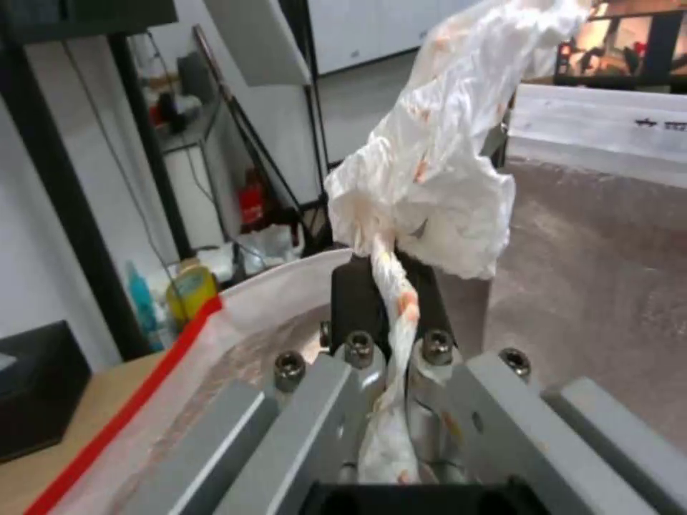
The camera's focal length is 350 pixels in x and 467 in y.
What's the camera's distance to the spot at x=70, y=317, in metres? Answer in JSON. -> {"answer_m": 0.724}
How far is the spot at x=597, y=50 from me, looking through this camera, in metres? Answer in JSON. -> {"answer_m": 1.009}
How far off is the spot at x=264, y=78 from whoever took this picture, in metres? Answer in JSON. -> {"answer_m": 1.640}
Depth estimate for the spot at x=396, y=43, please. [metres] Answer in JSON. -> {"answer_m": 2.511}
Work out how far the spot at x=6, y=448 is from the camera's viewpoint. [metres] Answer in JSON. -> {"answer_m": 0.505}
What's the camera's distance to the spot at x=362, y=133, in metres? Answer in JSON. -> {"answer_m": 2.817}
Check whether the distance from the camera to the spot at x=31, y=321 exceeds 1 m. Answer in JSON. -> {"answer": false}
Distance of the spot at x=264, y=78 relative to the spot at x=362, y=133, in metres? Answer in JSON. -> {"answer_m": 1.292}
